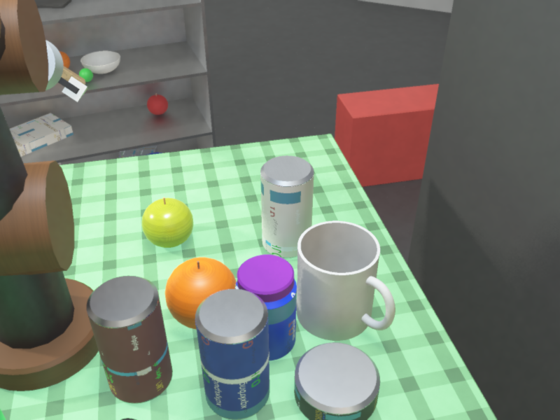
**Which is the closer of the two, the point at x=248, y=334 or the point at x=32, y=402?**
the point at x=248, y=334

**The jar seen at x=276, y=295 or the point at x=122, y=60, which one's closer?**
the jar seen at x=276, y=295

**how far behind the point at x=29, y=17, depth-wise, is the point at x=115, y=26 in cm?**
132.2cm

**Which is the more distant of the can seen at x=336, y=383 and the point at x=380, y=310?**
the point at x=380, y=310

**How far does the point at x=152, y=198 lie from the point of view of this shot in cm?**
86.8cm

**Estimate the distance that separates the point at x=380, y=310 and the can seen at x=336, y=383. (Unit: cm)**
14.7cm

